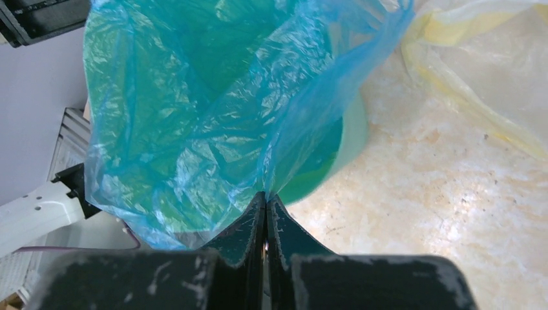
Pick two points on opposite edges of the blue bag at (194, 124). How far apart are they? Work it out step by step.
Actual span: about 30.9 cm
Edges: (92, 124), (365, 124)
Apparent span = 365 - 92 = 273 px
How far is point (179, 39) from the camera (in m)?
0.268
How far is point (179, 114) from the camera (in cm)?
26.5
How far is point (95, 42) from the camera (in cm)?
24.0
